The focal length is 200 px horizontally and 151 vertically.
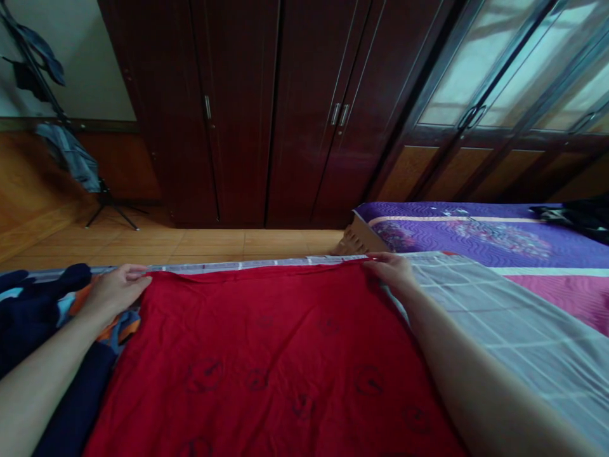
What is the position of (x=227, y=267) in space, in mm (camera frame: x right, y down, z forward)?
(-156, 103, 379)

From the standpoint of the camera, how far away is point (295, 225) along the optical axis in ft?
5.520

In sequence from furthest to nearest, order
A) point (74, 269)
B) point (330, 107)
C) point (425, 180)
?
point (425, 180) → point (330, 107) → point (74, 269)

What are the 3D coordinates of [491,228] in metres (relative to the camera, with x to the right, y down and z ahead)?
(0.851, 0.000, 1.093)

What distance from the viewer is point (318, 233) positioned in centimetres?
173.1

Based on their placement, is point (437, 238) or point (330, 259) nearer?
point (330, 259)

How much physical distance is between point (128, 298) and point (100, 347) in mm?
70

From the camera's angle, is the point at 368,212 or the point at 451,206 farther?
the point at 451,206

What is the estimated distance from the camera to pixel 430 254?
523mm

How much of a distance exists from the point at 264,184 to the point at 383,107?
0.865 meters

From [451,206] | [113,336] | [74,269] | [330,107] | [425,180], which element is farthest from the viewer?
[425,180]

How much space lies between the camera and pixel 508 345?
342 millimetres

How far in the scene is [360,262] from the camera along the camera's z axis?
430mm

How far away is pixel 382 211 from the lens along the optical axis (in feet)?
3.713

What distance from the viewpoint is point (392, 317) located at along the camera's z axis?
33.2 cm

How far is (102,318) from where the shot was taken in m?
0.205

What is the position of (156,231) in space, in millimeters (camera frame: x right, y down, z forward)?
(-1206, 34, 1425)

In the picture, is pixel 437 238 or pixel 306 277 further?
pixel 437 238

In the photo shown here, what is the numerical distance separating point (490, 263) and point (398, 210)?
456mm

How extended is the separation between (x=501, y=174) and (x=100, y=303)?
2.168 m

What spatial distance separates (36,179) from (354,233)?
2221mm

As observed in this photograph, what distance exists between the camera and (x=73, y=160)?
948mm

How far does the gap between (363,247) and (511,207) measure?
36.14 inches
